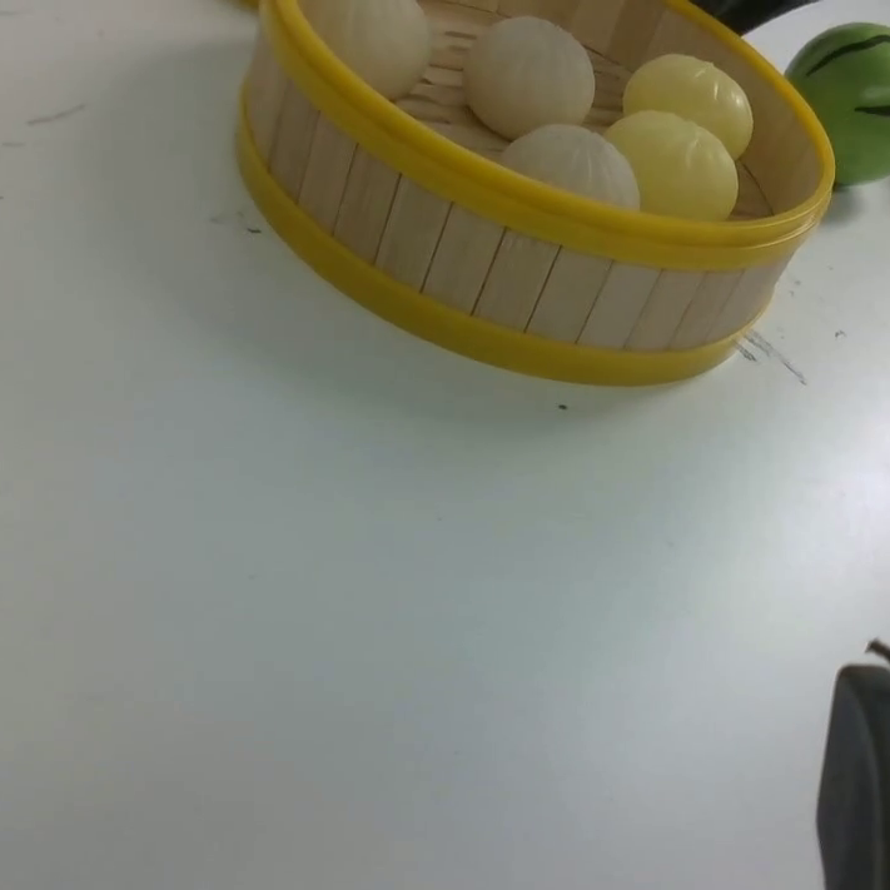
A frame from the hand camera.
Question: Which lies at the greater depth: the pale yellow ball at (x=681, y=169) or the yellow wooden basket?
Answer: pale yellow ball

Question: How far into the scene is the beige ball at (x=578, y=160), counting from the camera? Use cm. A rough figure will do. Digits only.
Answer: 37

